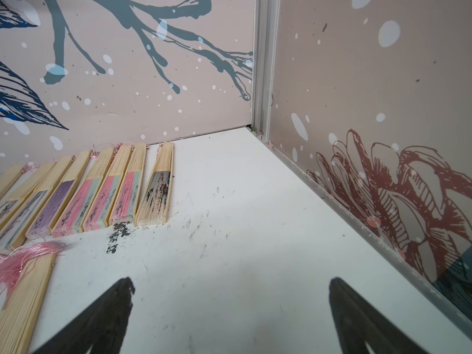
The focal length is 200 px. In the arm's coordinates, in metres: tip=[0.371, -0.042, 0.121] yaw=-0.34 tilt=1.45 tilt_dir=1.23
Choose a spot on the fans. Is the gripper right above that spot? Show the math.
Fans: at (91, 193)
Going straight down, the gripper lands: below the picture
Gap right in the picture ≈ -0.214 m
Gap up in the picture ≈ 0.185 m
Picture right, in the arm's axes = (cos(yaw), sin(yaw)) = (cos(-0.34), sin(-0.34)) = (0.943, -0.333)
Picture up, in the arm's axes = (-sin(yaw), cos(yaw)) = (0.333, 0.943)
Move = gap right × picture right + gap up × picture up = -0.214 × (0.943, -0.333) + 0.185 × (0.333, 0.943) = (-0.140, 0.246) m
Target = tip + move = (0.371, -0.042) + (-0.140, 0.246) = (0.231, 0.204) m
Length of the move = √((-0.140)² + 0.246²) = 0.283 m
Lined up (within 0.02 m)? 0.283 ≥ 0.02, so no
